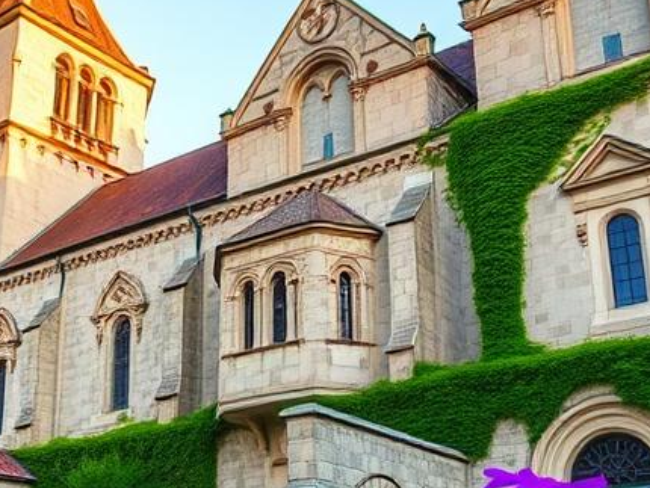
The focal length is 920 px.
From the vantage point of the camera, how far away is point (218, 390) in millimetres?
22789

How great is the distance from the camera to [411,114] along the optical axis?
24.4 metres

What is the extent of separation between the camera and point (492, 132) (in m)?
22.8

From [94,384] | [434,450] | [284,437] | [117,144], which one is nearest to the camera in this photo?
[434,450]

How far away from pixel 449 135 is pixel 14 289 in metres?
16.9

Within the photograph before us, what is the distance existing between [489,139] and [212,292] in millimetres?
8850

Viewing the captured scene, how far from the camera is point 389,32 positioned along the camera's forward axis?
25.7 m

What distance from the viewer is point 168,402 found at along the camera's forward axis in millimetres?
24834

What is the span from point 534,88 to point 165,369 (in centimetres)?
1233

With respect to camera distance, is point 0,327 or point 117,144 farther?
point 117,144

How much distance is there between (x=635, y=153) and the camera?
2065cm

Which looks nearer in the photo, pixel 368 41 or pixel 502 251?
pixel 502 251

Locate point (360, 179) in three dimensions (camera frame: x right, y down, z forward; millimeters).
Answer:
(904, -1674, 24448)

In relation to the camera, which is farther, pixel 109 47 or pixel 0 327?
pixel 109 47

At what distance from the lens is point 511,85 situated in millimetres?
23407

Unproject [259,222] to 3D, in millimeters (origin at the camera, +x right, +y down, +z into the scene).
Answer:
(-1702, -512, 23411)

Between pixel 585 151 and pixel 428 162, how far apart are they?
13.0ft

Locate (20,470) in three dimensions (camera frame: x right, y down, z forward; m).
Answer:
(-8.82, 6.56, 25.58)

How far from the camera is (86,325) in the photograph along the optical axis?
29118mm

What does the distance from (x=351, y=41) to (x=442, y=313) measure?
28.5ft

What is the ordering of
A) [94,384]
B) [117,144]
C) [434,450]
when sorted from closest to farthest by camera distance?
[434,450], [94,384], [117,144]

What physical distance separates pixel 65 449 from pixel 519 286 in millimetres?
13630

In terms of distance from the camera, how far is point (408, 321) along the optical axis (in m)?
21.2
